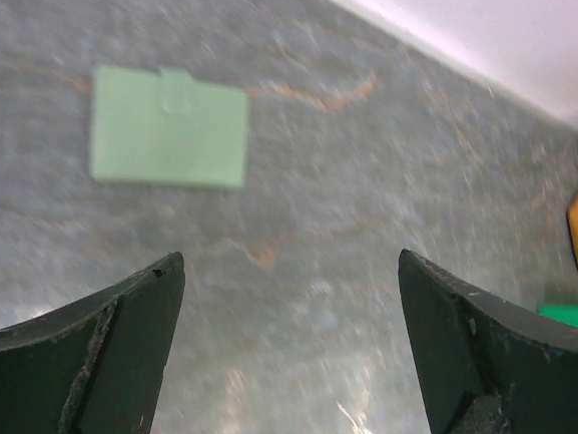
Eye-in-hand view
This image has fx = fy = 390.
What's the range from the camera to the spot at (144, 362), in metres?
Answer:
0.111
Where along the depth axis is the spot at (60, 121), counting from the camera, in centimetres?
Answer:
26.6
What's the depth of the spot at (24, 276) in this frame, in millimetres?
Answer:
244
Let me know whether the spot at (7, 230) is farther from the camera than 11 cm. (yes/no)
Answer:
Yes
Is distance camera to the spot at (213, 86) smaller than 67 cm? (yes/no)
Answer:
Yes
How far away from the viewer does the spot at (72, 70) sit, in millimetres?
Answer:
275
